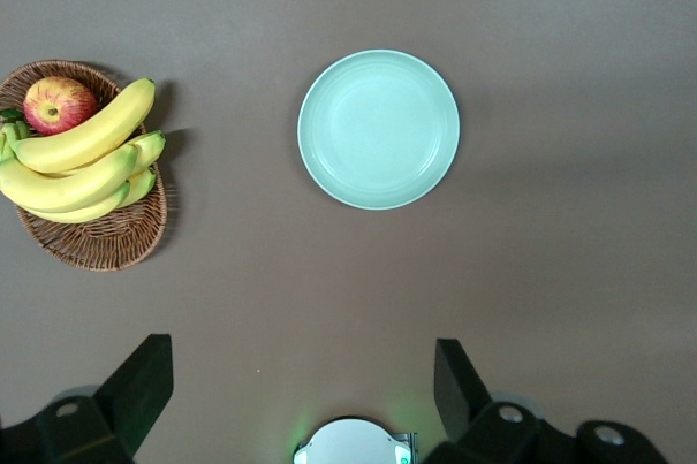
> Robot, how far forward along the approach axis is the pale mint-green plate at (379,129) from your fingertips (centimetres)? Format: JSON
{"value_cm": 42.0}
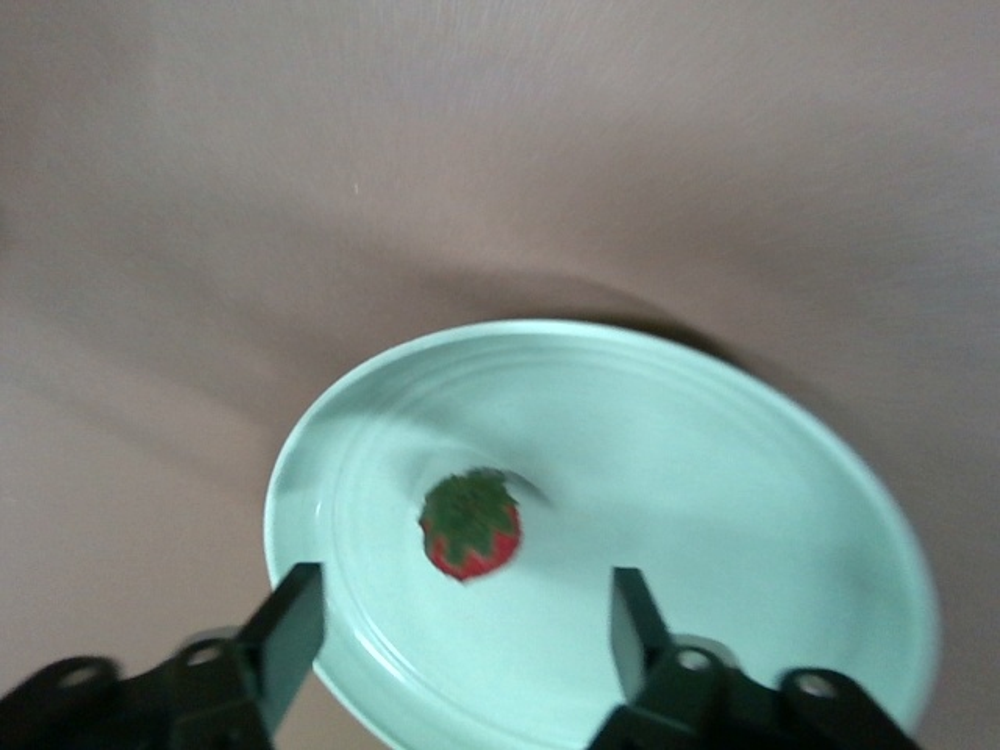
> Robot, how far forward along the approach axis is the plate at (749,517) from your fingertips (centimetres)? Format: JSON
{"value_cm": 1.5}
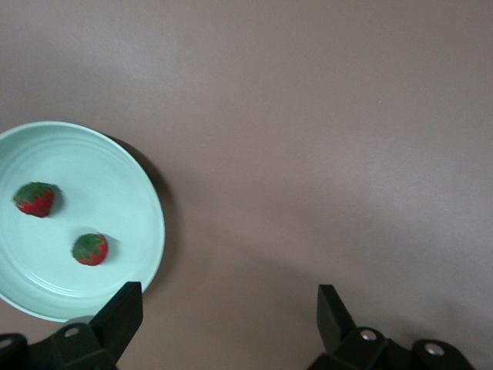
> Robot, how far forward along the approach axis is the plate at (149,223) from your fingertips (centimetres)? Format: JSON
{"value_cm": 13.9}
